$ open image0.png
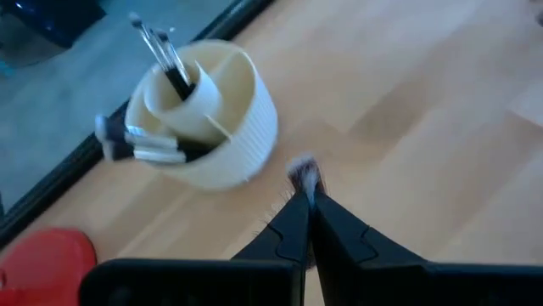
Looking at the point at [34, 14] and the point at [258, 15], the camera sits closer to the point at [258, 15].
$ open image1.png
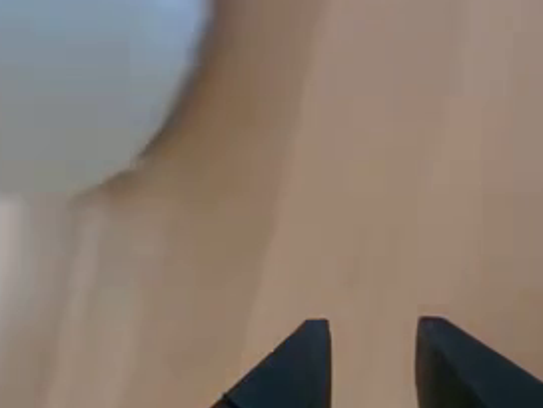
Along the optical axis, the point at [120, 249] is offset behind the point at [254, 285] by 0.036 m.
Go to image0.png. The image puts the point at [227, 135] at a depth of 0.244 m.
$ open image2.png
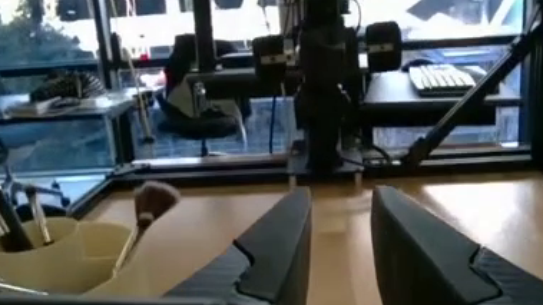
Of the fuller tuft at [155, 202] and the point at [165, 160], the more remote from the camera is the point at [165, 160].
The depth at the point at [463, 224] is 0.571 m.
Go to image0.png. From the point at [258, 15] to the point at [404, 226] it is 0.369 m.
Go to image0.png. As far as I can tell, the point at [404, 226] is 0.260 m from the camera.
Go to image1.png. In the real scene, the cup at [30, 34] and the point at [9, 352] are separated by 0.160 m, point to point.
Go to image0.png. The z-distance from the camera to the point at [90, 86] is 1.811 m.
